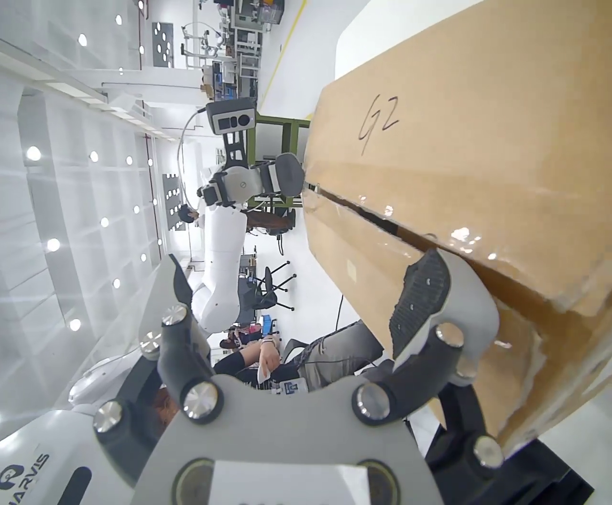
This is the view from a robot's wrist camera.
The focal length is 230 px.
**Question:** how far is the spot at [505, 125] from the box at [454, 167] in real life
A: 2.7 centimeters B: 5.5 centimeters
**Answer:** A

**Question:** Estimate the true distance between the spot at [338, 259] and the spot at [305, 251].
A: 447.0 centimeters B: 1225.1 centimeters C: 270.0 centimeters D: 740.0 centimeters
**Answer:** C

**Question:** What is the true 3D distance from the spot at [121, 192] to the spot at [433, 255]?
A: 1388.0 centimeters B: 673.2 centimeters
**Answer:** B

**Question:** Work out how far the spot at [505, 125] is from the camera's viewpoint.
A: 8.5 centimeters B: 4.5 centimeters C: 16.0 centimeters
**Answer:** A

